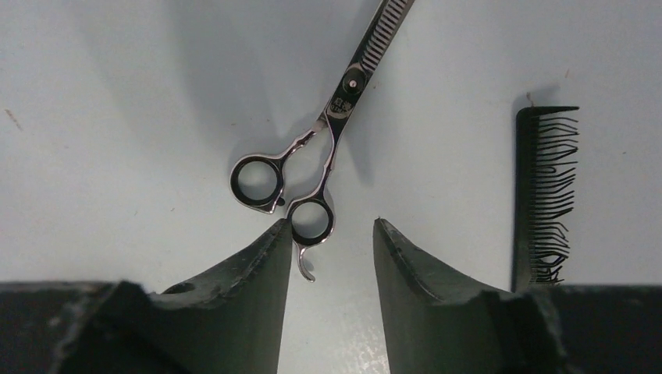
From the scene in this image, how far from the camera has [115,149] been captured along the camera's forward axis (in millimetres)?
158

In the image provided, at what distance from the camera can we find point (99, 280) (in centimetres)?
17.7

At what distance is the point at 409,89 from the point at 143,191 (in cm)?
13.6

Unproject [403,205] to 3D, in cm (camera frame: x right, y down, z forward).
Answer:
(3.4, 0.8, 16.6)

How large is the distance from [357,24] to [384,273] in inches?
4.11

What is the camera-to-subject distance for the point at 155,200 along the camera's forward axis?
0.165 metres

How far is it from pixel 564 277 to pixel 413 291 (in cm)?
15.0

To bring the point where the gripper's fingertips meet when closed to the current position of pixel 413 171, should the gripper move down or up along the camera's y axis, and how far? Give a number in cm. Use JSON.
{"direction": "up", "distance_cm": 2.5}

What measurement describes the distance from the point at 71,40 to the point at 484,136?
19.1cm

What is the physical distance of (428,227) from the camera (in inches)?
6.68

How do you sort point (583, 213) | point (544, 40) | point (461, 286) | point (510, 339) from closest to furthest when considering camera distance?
point (510, 339) → point (461, 286) → point (544, 40) → point (583, 213)

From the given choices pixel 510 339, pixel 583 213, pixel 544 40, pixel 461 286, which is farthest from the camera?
pixel 583 213

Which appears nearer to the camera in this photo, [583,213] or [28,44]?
[28,44]

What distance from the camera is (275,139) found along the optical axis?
15.7 centimetres

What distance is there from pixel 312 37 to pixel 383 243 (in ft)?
0.308

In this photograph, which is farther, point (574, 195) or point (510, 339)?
point (574, 195)

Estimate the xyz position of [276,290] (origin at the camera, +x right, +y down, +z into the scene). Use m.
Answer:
(-0.017, 0.030, 0.099)

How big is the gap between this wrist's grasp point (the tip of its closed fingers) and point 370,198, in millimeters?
27

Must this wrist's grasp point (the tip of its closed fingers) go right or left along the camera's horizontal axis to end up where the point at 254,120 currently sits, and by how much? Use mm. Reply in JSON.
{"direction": "left", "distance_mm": 36}

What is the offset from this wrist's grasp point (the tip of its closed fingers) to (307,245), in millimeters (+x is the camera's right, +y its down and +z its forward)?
(-12, 11, 19)

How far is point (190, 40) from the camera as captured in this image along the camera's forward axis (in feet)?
0.478

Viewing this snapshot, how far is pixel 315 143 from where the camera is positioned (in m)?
0.158

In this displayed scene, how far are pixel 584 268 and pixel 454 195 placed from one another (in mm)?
84

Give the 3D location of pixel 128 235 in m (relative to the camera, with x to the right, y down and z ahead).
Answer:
(-0.105, 0.024, 0.170)

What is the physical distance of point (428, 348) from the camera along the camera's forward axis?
6.1 cm

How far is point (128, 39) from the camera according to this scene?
146 mm

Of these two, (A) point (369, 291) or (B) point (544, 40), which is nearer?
(B) point (544, 40)
